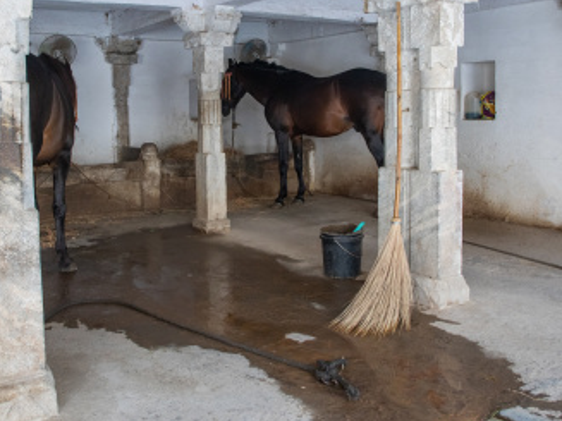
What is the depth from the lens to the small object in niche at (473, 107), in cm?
851.6
